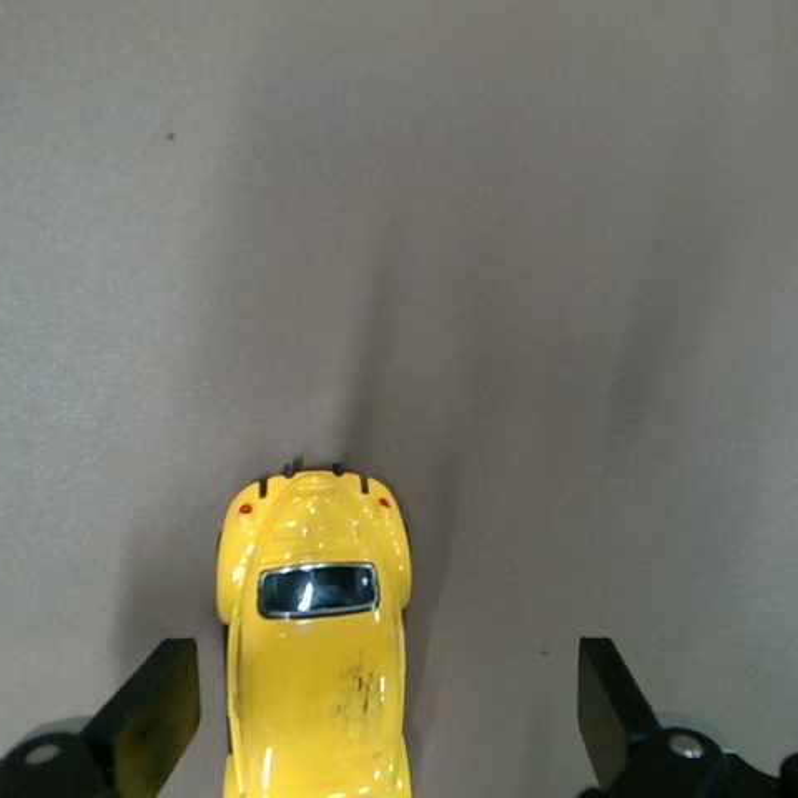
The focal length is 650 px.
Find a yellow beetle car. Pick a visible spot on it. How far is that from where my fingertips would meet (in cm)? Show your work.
Where the fingertips would meet: pixel (390, 649), depth ~ 16.4 cm
Yellow beetle car: pixel (313, 594), depth ~ 14.0 cm
Ahead = object depth - fingertip depth = 14.0 - 16.4 = -2.4 cm
Right of the fingertips ~ -1.5 cm
Down from the fingertips ~ -2.1 cm
Distance = sqrt(ahead**2 + right**2 + down**2) = sqrt((-2.4)**2 + (-1.5)**2 + (-2.1)**2) = 3.5 cm
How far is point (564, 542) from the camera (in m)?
0.185
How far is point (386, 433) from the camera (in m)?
0.169
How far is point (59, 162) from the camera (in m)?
0.143
